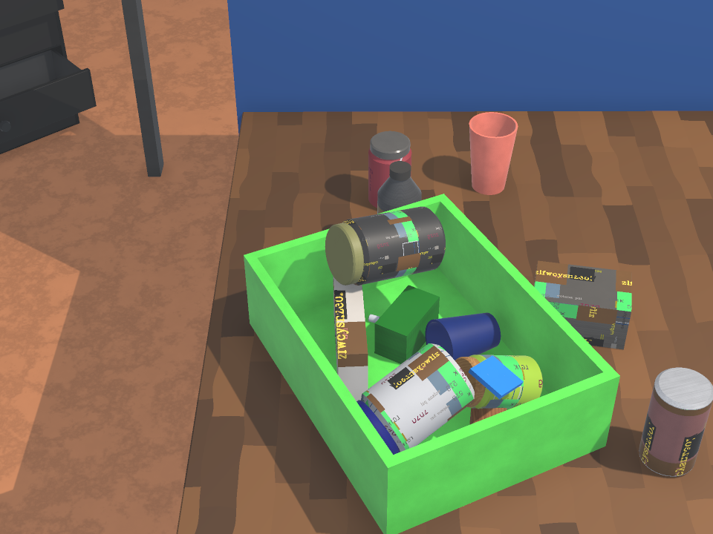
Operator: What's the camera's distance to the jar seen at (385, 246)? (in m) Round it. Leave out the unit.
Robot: 1.4
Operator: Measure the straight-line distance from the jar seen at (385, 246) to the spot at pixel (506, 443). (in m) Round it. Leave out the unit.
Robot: 0.3
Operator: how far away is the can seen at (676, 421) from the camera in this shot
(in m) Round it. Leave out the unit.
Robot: 1.2
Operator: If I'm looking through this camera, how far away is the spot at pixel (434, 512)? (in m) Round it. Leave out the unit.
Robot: 1.3
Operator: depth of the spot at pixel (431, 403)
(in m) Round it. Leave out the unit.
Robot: 1.2
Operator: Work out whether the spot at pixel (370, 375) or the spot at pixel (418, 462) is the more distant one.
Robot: spot at pixel (370, 375)
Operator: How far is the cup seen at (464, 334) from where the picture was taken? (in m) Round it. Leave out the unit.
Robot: 1.4
